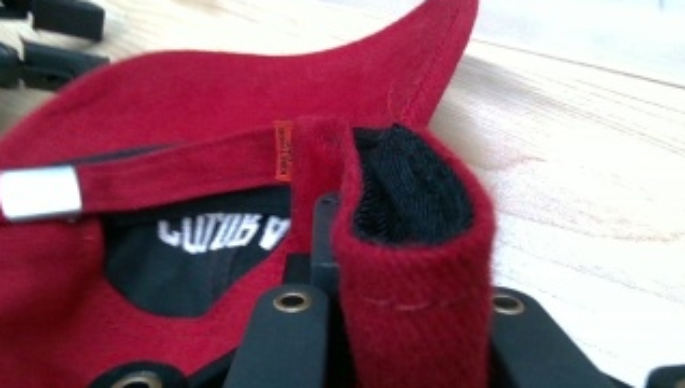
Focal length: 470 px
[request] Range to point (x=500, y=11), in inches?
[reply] Close to 7.6 in.
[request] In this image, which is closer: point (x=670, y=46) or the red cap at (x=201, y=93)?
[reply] Going with point (x=670, y=46).
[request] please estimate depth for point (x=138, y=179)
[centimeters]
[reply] Point (x=138, y=179) sits about 17.4 cm away.
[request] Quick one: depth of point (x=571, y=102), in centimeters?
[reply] Depth: 17.6 cm.
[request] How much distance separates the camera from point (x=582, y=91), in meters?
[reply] The depth is 0.178 m.
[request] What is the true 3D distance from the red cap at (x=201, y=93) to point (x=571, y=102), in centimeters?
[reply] Looks like 15.3 cm.
